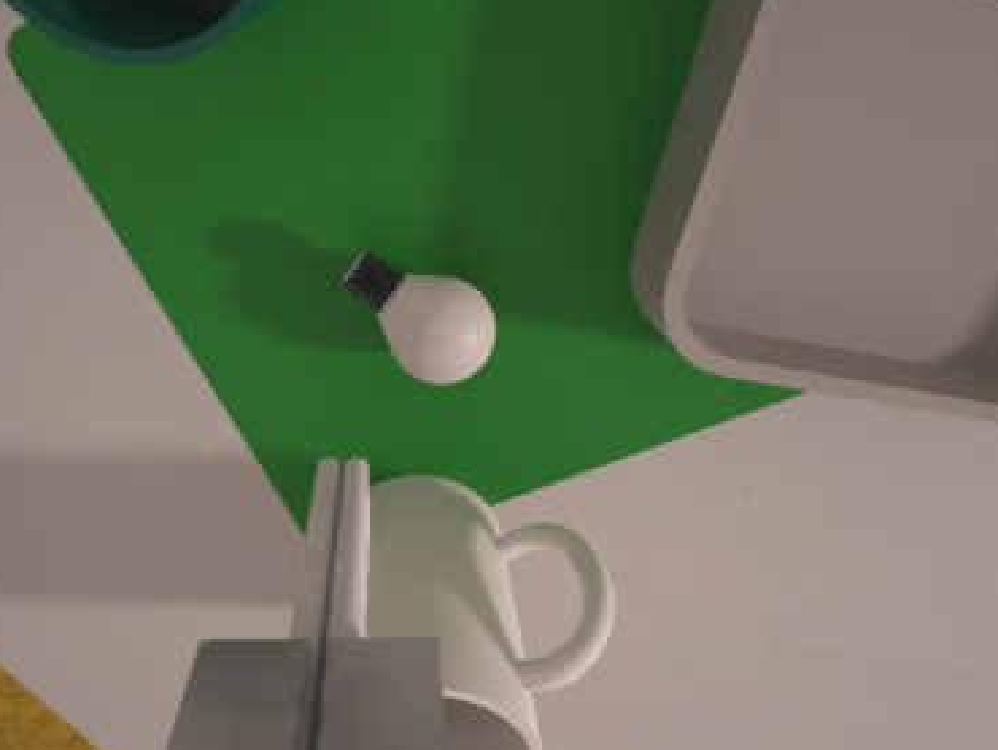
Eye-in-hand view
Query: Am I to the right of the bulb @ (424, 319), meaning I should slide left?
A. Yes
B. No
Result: B
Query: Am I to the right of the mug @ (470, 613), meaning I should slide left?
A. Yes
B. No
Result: B
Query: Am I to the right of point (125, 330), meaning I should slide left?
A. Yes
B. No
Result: A
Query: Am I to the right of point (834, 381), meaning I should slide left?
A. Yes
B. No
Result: B
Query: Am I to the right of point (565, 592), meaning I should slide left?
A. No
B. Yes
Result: A
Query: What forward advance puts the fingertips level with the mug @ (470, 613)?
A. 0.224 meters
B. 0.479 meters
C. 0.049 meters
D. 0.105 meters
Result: C
